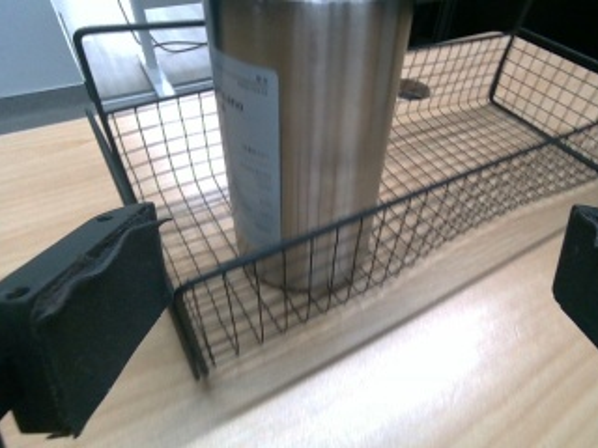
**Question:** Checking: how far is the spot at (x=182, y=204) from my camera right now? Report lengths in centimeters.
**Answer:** Maybe 29.9 cm.

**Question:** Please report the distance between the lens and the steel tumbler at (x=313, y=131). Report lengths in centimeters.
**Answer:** Looks like 16.7 cm.

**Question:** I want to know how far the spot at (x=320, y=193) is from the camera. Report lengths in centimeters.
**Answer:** Approximately 19.0 cm.

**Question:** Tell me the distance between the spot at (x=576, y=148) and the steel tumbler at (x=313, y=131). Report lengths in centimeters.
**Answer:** Just about 31.6 cm.

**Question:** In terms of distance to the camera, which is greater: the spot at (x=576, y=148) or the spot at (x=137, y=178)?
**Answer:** The farther one is the spot at (x=576, y=148).

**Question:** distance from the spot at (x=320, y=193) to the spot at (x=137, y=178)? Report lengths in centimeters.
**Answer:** It's about 17.3 cm.

